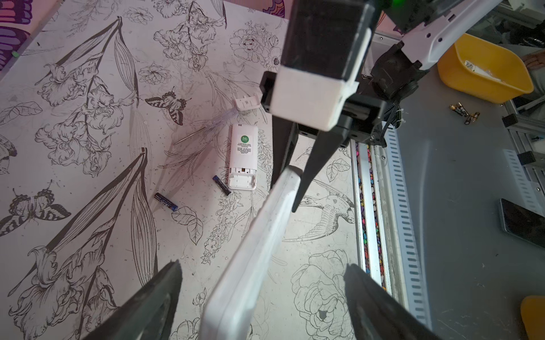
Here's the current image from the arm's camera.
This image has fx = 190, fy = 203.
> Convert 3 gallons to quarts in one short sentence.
3 gallons is 12 quarts.
> How far away does the opened white remote at (241,153) sit from the point where this was shot?
approx. 37 cm
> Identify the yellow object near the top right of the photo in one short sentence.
It is a yellow plastic bin.
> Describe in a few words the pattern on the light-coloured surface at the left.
Line drawings of flowers and butterflies
> Report the depth value at the cover plate at (247,104).
approx. 43 cm
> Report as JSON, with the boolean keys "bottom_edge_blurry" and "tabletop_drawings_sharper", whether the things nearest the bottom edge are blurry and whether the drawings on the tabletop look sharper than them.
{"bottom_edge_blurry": true, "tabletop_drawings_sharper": true}
